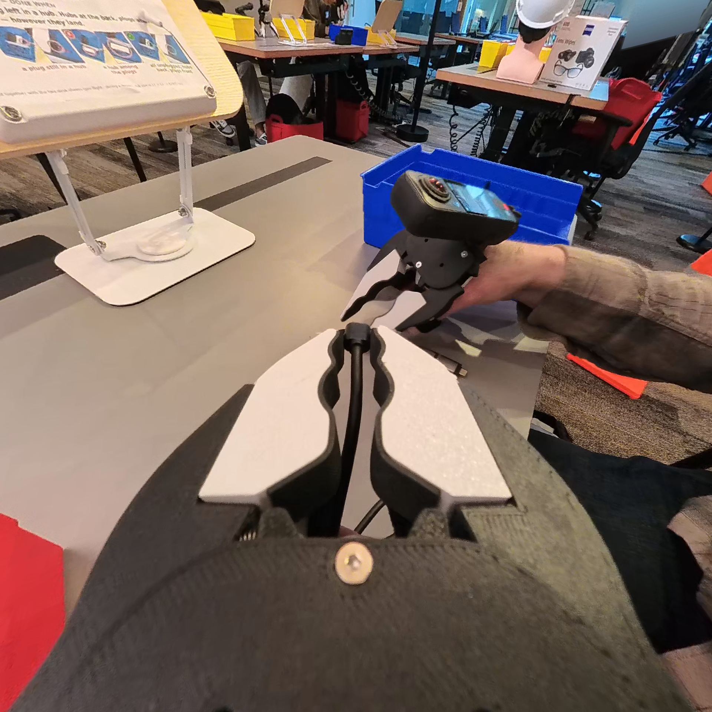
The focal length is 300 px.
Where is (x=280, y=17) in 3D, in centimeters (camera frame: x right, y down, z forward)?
(-51.1, -228.9, 202.3)

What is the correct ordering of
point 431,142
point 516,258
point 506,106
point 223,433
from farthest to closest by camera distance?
point 431,142 > point 506,106 > point 516,258 > point 223,433

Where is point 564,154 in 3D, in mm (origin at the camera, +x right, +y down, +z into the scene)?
(1420, -1374, 2033)

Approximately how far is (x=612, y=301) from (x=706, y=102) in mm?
6523

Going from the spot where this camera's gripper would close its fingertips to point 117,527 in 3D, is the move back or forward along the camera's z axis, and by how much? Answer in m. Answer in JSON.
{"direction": "back", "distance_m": 0.085}

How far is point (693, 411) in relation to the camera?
3.988ft

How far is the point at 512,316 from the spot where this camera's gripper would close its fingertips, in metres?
0.343

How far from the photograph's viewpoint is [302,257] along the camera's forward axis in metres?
0.456

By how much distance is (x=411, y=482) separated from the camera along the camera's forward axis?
2.58 inches

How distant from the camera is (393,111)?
3832 mm

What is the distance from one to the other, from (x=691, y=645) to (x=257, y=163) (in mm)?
930

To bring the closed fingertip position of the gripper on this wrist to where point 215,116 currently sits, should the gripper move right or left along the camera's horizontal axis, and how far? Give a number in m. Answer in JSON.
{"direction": "left", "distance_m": 0.175}

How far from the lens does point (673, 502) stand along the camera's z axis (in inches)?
11.19

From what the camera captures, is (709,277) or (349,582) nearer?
(349,582)

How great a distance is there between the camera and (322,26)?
2553 mm

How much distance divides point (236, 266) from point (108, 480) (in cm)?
29.8

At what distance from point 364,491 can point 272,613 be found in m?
0.214

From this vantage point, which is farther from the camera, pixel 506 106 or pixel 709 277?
pixel 506 106

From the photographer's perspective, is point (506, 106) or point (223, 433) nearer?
point (223, 433)

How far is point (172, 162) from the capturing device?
2398 mm

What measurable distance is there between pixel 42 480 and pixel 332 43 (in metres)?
3.335

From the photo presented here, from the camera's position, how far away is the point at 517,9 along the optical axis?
48.12 inches

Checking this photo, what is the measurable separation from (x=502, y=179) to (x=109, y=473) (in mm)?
649

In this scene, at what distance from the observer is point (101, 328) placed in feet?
1.089

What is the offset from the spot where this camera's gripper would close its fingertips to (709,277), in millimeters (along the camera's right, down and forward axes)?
(352, -68, 154)

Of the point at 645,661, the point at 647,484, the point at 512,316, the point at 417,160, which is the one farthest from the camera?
the point at 417,160

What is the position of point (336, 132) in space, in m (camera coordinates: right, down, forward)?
(-0.202, -2.368, 3.160)
